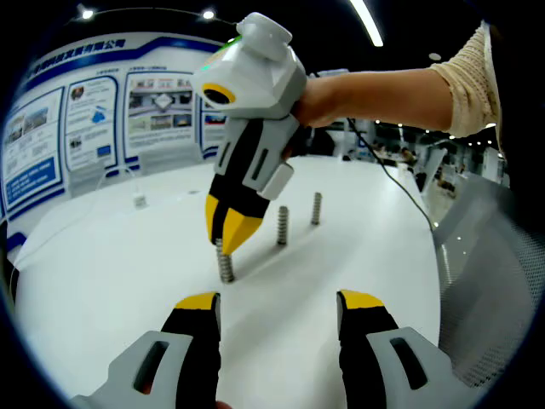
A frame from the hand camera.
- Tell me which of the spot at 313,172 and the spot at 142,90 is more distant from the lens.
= spot at 142,90
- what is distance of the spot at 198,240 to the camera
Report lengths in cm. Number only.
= 26.2
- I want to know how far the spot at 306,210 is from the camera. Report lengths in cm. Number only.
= 38.4
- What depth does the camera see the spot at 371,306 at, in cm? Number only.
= 8.2
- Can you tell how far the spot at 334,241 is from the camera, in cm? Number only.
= 27.0
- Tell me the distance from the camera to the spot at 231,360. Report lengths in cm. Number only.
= 10.1
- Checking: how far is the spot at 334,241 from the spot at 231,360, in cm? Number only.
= 22.1
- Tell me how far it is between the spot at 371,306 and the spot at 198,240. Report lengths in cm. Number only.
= 25.1
